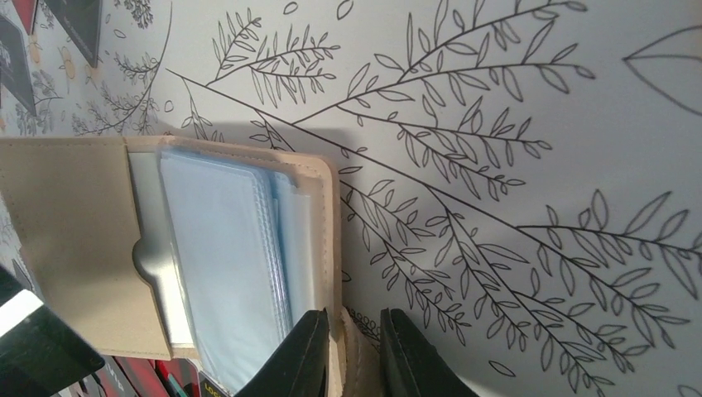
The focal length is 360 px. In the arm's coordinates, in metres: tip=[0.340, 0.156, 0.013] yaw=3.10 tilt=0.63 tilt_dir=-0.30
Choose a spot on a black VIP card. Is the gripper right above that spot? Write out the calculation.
Black VIP card: pixel (84, 31)
Where the gripper would land: (371, 317)
Error right in the picture ≈ -0.150 m
Error up in the picture ≈ 0.090 m
Picture right, in the arm's axes = (cos(yaw), sin(yaw)) = (cos(3.10), sin(3.10)) = (-0.999, 0.042)
Picture up, in the arm's axes = (-sin(yaw), cos(yaw)) = (-0.042, -0.999)
Move = error right × picture right + error up × picture up = -0.150 × (-0.999, 0.042) + 0.090 × (-0.042, -0.999) = (0.146, -0.096) m
New position = tip + move = (0.340, 0.156) + (0.146, -0.096) = (0.486, 0.060) m
Length of the move = √(0.146² + (-0.096)²) = 0.175 m
Lined up (within 0.02 m)? 0.175 ≥ 0.02, so no
